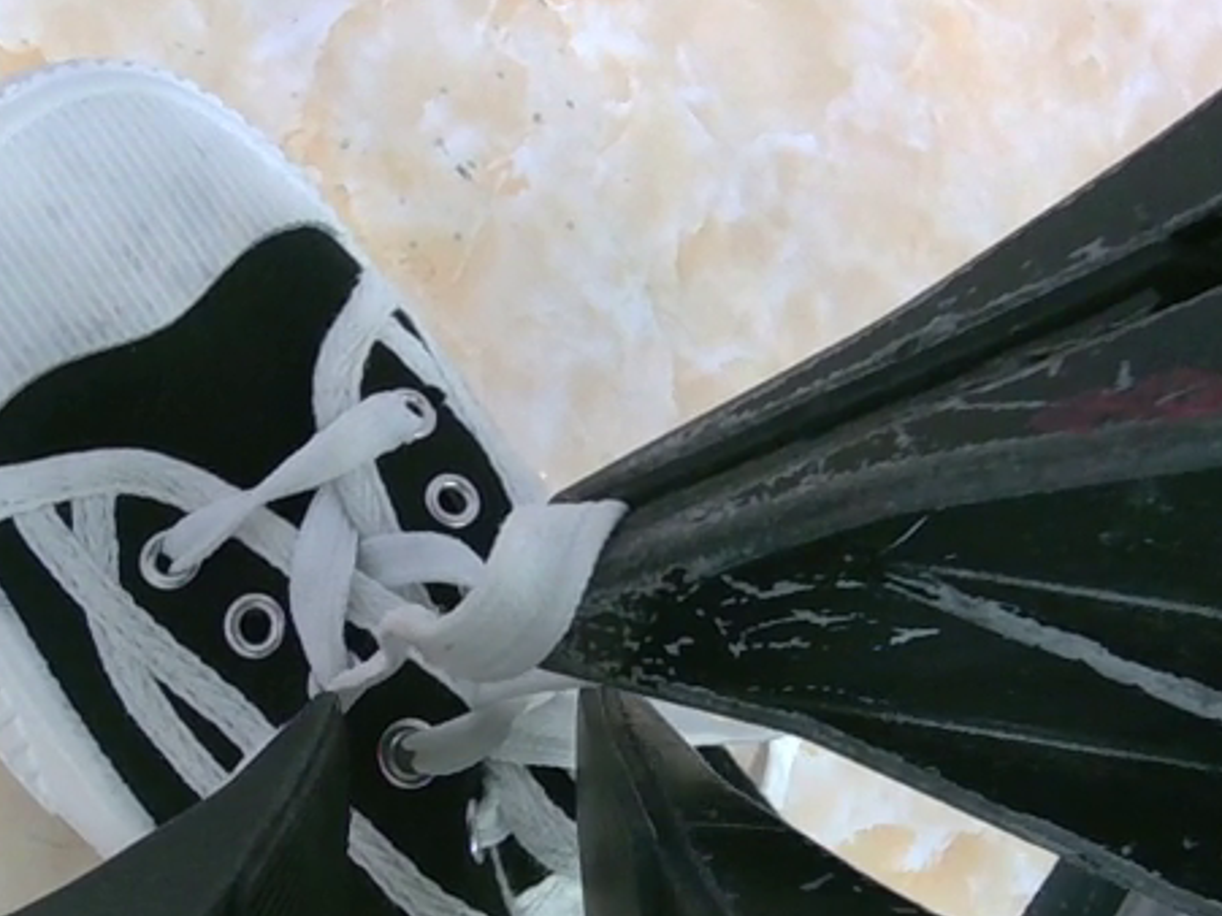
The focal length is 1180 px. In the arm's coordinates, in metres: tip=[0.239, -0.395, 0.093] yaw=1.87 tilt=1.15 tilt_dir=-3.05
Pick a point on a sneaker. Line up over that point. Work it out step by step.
Sneaker: pixel (207, 516)
Spot straight below the gripper: (477, 716)
Offset right in the image ≈ -0.031 m
Offset up in the image ≈ 0.029 m
Image right, in the arm's axes = (cos(yaw), sin(yaw)) = (cos(1.87), sin(1.87)) = (-0.295, 0.956)
Image up, in the arm's axes = (-sin(yaw), cos(yaw)) = (-0.956, -0.295)
Move = offset right × image right + offset up × image up = -0.031 × (-0.295, 0.956) + 0.029 × (-0.956, -0.295) = (-0.019, -0.038) m
New position = tip + move = (0.239, -0.395) + (-0.019, -0.038) = (0.220, -0.433) m
Distance to move = √((-0.019)² + (-0.038)²) = 0.042 m
Lined up before moving (within 0.02 m)? 0.042 ≥ 0.02, so no
